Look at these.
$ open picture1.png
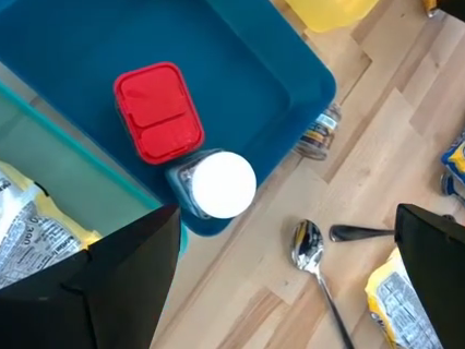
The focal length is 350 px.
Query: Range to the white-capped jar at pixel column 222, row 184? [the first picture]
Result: The camera is 0.236 metres from the white-capped jar at pixel column 222, row 184.
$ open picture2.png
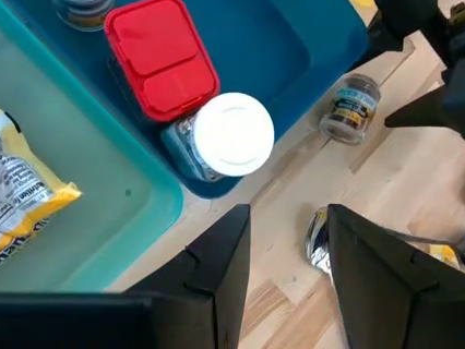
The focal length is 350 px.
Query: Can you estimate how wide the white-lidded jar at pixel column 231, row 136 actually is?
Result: Just about 0.040 metres.
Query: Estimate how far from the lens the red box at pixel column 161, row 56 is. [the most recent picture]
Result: 0.193 metres from the camera.
